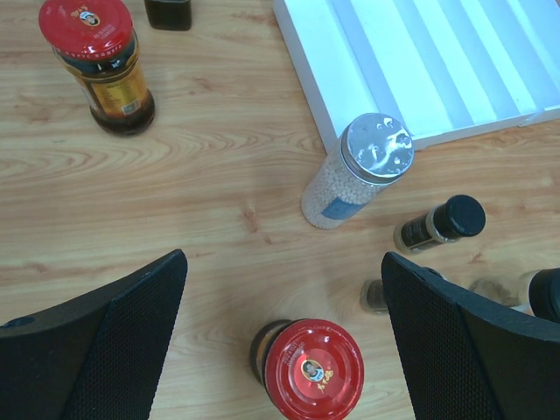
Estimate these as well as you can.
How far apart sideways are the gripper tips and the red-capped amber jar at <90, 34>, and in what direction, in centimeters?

Close to 15.0 centimeters left.

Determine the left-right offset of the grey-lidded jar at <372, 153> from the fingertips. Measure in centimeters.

Should be 6.6 centimeters right.

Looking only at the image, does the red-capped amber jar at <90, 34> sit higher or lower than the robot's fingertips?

The red-capped amber jar at <90, 34> is higher in the image.

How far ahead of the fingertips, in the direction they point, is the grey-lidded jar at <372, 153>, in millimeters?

The grey-lidded jar at <372, 153> is 122 millimeters ahead.

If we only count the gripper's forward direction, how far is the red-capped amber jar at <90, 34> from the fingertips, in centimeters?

Around 19.0 centimeters forward.

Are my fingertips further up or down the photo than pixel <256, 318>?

The fingertips are further up in the photo.

